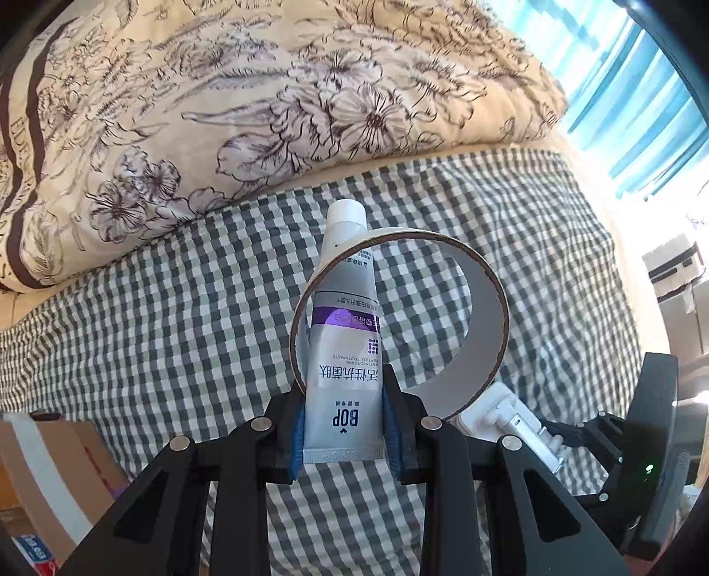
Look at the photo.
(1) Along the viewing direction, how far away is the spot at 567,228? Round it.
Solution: ~25cm.
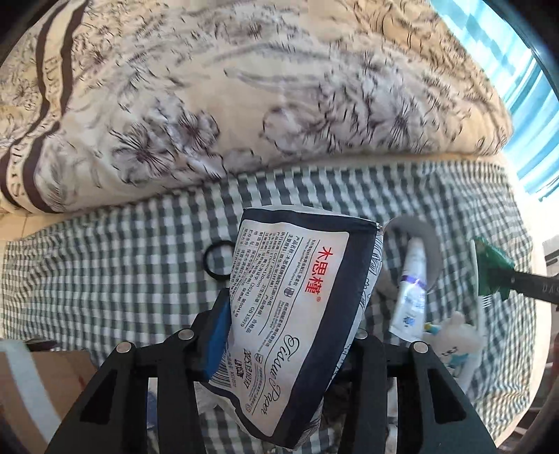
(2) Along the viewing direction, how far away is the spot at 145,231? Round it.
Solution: ~19cm.
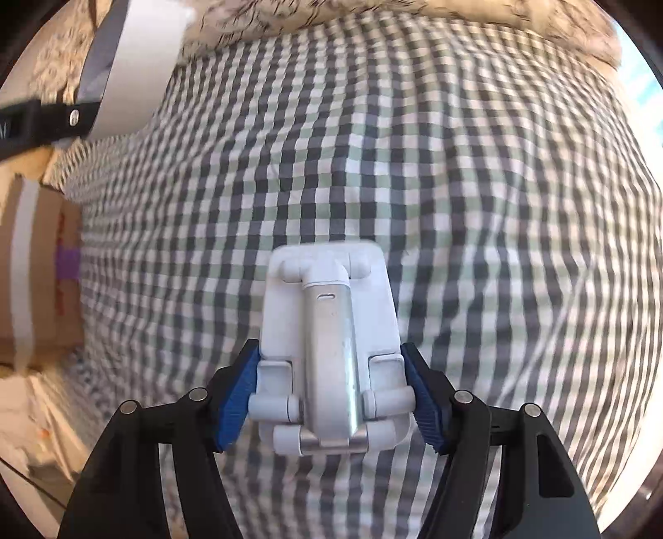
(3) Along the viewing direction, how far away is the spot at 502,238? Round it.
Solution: ~13cm.
